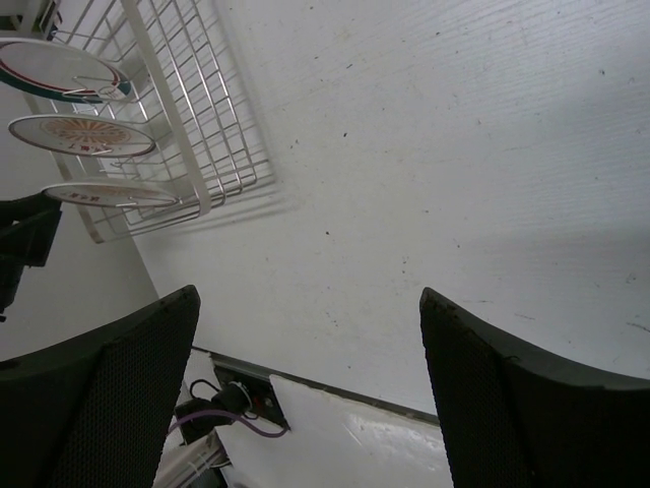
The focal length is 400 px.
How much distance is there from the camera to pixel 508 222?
31.9 centimetres

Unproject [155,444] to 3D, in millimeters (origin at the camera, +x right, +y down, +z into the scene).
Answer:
(-48, 55, 112)

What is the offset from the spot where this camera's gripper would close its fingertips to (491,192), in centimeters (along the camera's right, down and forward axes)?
(13.9, -6.3, 16.9)

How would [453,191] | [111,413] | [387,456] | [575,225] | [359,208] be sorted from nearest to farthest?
[111,413]
[575,225]
[453,191]
[359,208]
[387,456]

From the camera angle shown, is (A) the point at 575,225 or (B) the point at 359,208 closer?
(A) the point at 575,225

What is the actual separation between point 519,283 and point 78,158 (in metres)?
0.688

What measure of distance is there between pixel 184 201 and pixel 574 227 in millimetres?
549

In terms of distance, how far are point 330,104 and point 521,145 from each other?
0.592 feet

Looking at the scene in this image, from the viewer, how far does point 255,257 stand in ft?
1.885

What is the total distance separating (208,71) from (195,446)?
2.872 ft

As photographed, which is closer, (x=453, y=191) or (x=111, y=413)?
(x=111, y=413)

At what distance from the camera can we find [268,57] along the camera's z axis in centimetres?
41.2

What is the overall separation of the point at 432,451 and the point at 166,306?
1.538 feet

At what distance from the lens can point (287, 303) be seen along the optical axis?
0.567 m

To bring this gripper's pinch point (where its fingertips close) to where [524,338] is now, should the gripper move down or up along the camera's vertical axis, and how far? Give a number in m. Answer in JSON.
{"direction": "down", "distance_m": 0.061}

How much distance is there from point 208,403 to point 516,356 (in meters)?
0.712

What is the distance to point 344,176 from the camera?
40.9cm

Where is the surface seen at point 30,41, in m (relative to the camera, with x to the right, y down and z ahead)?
(-0.353, -0.250, 0.472)

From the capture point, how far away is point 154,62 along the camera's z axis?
367 millimetres

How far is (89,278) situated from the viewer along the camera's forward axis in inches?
34.16

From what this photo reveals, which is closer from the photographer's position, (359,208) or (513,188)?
(513,188)

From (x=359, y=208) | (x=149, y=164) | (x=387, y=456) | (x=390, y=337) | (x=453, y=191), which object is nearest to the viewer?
(x=453, y=191)

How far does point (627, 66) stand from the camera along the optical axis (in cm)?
23.6

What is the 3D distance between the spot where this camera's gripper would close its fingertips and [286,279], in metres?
0.399

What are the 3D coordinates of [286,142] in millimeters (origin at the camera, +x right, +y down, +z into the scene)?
(-43, -119, 443)

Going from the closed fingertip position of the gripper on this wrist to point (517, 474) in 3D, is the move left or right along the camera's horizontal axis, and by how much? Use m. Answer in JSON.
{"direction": "right", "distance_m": 0.044}

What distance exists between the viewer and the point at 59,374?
2.79 inches
